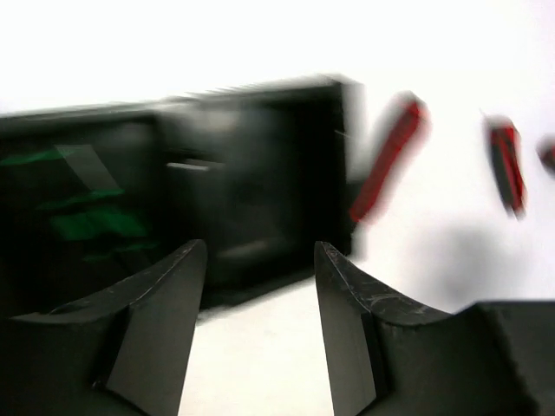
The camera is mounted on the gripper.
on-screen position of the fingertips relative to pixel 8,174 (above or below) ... below
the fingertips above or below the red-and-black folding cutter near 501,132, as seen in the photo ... below
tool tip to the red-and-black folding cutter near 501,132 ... 0.425 m
